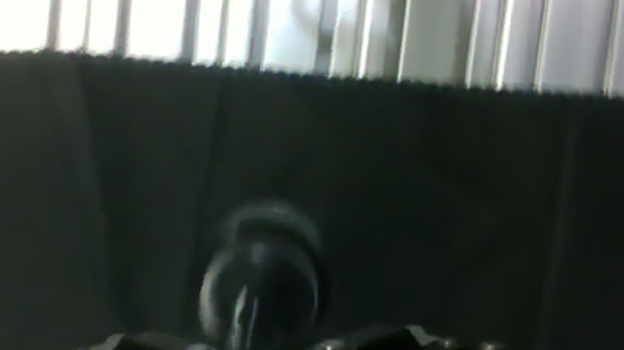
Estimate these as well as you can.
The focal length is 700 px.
Query: Give the depth of the surface at 514,243 relative to the camera. Answer in cm. Digits only.
Result: 41.6
Query: If I'm looking through this camera, how far away is the surface at 117,310? Answer in cm. Digits only.
Result: 41.6
Query: Along the viewing direction, how far away is the surface at 508,198? Answer in cm. Digits only.
Result: 41.3
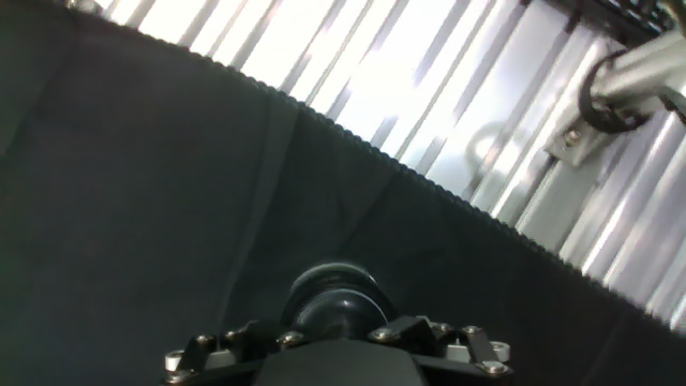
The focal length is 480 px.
Query: Give the depth of the surface at 230,300 relative to the camera. Answer in cm. Digits only.
Result: 35.3
Query: If I'm looking through this camera, how far away is the surface at 537,61? Answer in cm. Digits only.
Result: 37.2
Query: Along the viewing direction, how far away is the surface at 153,229? Answer in cm. Digits only.
Result: 35.1
